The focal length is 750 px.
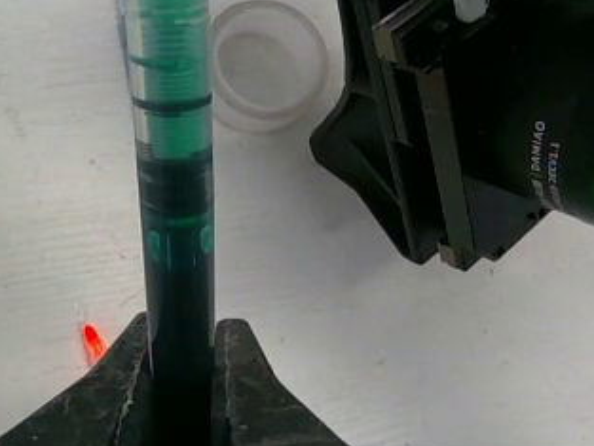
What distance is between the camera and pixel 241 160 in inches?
11.82

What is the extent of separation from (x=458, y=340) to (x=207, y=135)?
246mm

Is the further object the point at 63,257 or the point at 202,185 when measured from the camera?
the point at 63,257

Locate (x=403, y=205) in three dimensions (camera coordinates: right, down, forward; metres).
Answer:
(0.033, -0.005, 0.240)

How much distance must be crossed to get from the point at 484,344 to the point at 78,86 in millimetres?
198

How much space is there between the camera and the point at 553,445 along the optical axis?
326 millimetres

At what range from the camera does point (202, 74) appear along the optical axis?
8.9cm

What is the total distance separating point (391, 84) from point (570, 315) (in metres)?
0.182

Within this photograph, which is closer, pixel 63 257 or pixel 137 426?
pixel 137 426

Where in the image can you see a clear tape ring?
(268, 63)

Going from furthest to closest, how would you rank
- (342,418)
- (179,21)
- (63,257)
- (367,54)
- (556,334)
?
1. (556,334)
2. (342,418)
3. (63,257)
4. (367,54)
5. (179,21)

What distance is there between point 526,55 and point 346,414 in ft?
0.531

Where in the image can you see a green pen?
(175, 148)

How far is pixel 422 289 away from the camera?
0.318 meters

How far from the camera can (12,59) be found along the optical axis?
27.6 cm

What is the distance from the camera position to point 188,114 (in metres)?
0.090

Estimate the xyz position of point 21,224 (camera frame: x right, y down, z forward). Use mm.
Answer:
(-102, 1, 267)

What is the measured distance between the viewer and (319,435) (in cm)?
8.8

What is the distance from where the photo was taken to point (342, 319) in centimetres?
30.3
